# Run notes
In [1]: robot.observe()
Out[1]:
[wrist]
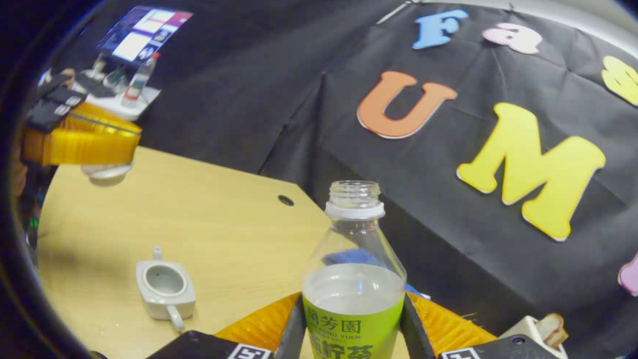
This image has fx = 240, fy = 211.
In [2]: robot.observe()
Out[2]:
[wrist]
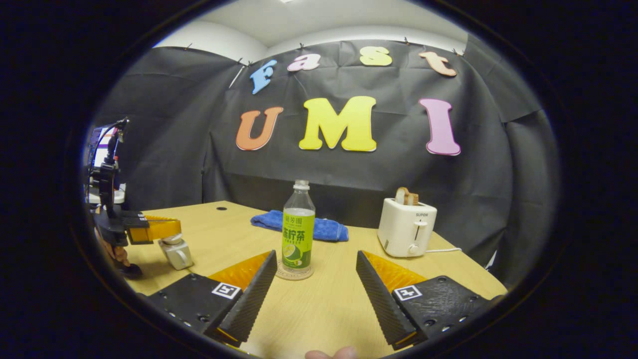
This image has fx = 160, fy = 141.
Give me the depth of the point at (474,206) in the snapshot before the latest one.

It's 47.6 centimetres away.

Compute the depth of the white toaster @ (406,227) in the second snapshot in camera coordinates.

The white toaster @ (406,227) in the second snapshot sits about 35.3 centimetres away.

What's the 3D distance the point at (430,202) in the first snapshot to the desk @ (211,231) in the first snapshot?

About 53.7 centimetres.

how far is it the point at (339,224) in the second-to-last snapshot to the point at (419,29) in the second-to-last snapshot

About 125.2 centimetres apart.

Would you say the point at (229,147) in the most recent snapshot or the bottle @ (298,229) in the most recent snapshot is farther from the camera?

Probably the point at (229,147) in the most recent snapshot.

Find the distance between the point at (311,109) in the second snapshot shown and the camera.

73.4 centimetres.

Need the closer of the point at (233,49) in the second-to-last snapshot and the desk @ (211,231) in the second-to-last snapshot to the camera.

I'd say the desk @ (211,231) in the second-to-last snapshot.

